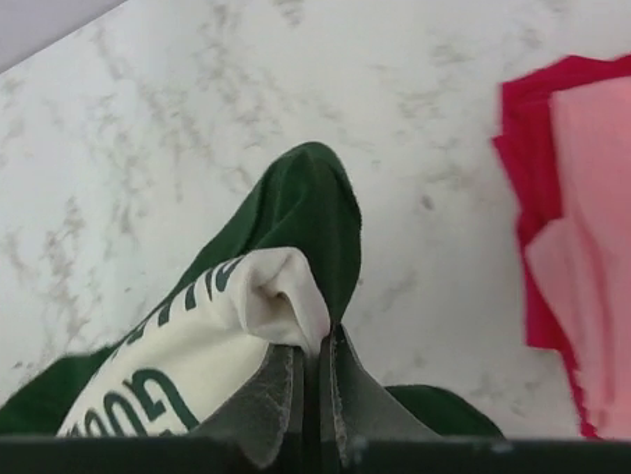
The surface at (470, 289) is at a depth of 39 cm.
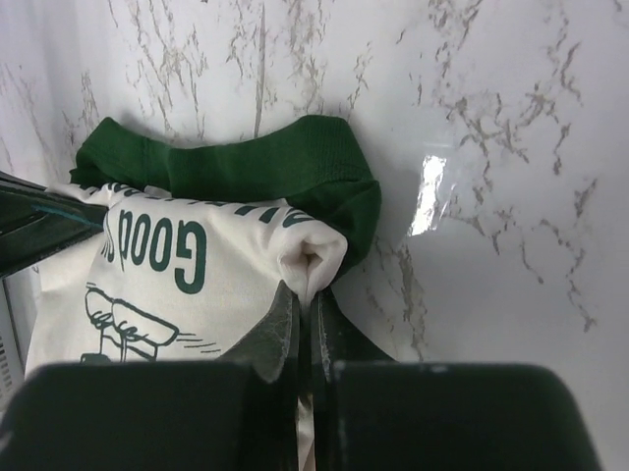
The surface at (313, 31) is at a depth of 13 cm.
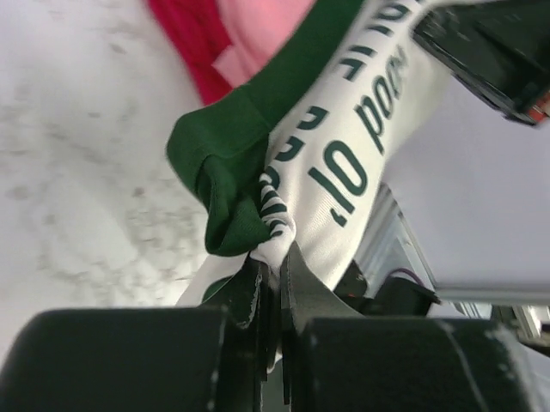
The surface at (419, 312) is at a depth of 40 cm.
